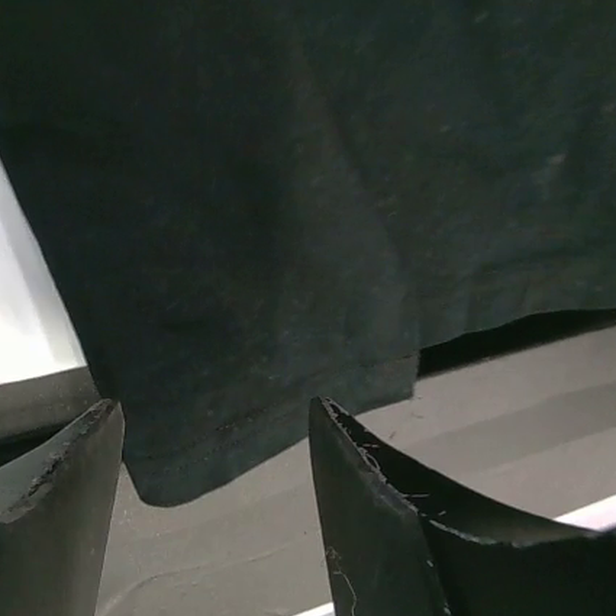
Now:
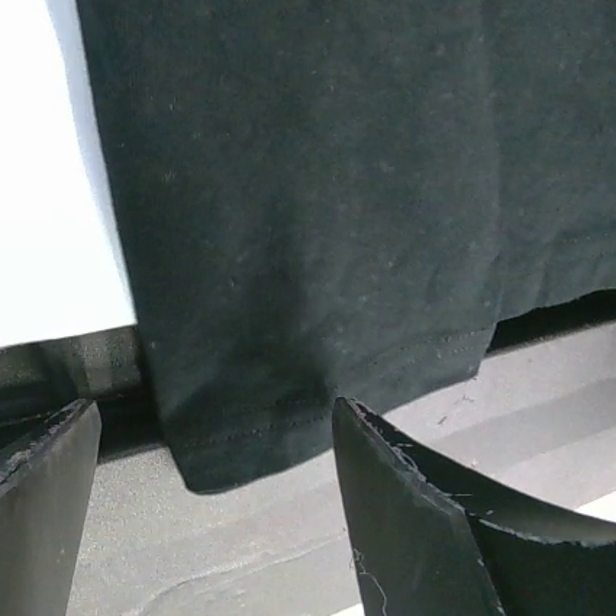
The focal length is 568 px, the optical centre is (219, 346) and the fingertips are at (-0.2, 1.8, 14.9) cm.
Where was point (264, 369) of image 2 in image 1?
[204, 399]
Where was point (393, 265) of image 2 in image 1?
[307, 307]
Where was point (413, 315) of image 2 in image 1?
[336, 346]
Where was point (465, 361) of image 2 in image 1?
[398, 384]
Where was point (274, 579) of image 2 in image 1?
[244, 575]
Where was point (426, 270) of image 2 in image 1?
[340, 309]
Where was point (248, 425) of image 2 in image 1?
[196, 448]
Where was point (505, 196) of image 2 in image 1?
[403, 243]
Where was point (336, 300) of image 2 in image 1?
[257, 335]
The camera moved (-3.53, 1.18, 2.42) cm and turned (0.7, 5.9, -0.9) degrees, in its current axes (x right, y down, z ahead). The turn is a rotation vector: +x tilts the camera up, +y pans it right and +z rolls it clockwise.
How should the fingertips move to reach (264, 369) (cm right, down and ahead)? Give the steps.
Same point in image 1: (204, 399)
Lens distortion: small
Without the rotation = (204, 399) rotated by (-0.7, -5.9, 0.9) degrees = (144, 406)
Parallax in x = 144 - 264 = -120 px
Pixels from centre = 144 - 219 = -75 px
Depth = (focal length * move right - pixels from centre * move ahead) / parallax = (568 * (-3.53) - (-75) * 2.42) / (-120) = (-2005.04 - (-181.5)) / (-120) = -1823.54 / (-120) = 15.2 cm
Right of the camera = (x - centre x) * depth / focal length = (264 - 219) * 15.2 / 568 = 1.2 cm
Down from the camera = (y - centre y) * depth / focal length = (369 - 346) * 15.2 / 568 = 0.6 cm
Offset = (right, down, depth) - fingertips = (1.2, 0.6, 15.2) - (-0.2, 1.8, 14.9) = (1.4, -1.2, 0.3) cm
If I closed now, would that point be between the fingertips? maybe
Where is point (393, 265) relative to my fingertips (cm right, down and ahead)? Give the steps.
Same point in image 1: (307, 307)
Lens distortion: small
Without the rotation = (307, 307) rotated by (-0.7, -5.9, 0.9) degrees = (248, 315)
Parallax in x = 248 - 393 = -145 px
Pixels from centre = 248 - 219 = 29 px
Depth = (focal length * move right - pixels from centre * move ahead) / parallax = (568 * (-3.53) - 29 * 2.42) / (-145) = (-2005.04 - 70.18) / (-145) = -2075.22 / (-145) = 14.3 cm
Right of the camera = (x - centre x) * depth / focal length = (393 - 219) * 14.3 / 568 = 4.4 cm
Down from the camera = (y - centre y) * depth / focal length = (265 - 346) * 14.3 / 568 = -2.0 cm
Offset = (right, down, depth) - fingertips = (4.4, -2.0, 14.3) - (-0.2, 1.8, 14.9) = (4.6, -3.8, -0.6) cm
If I closed now, would that point be between the fingertips? no
